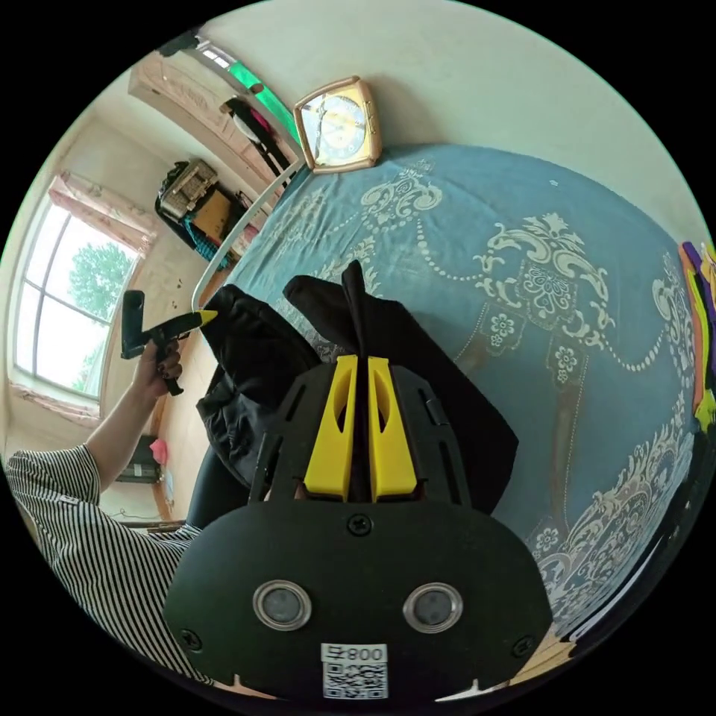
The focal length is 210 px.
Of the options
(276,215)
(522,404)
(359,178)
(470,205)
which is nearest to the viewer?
(522,404)

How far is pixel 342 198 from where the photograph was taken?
1.814 ft

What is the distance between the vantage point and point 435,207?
1.275 ft

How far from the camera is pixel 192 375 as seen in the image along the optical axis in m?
2.01

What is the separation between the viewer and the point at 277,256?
0.61m

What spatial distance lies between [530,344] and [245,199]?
96.32 inches

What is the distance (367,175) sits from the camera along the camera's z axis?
0.54 m

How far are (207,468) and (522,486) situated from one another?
626 millimetres

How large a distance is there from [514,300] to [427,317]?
15.3 centimetres

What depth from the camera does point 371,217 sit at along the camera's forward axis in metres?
0.47

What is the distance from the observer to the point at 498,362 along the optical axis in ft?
0.89

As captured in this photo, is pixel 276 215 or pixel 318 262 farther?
pixel 276 215

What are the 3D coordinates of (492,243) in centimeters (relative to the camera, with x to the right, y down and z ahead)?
(25.1, -23.1, 31.4)

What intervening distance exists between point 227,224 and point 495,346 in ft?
8.35

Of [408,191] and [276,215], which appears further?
[276,215]

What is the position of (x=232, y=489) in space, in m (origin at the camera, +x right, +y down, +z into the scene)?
(-0.293, 0.284, 0.371)

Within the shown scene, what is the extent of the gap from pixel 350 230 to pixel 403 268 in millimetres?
223

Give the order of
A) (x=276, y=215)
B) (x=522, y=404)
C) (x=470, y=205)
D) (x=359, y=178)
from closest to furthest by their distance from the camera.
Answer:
1. (x=522, y=404)
2. (x=470, y=205)
3. (x=359, y=178)
4. (x=276, y=215)

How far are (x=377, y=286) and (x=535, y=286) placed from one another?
29.8cm

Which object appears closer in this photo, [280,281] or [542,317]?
[542,317]

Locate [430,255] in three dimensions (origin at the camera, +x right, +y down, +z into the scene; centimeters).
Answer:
(13.7, -21.5, 36.9)

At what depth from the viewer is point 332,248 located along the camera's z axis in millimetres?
501

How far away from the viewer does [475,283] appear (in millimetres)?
316
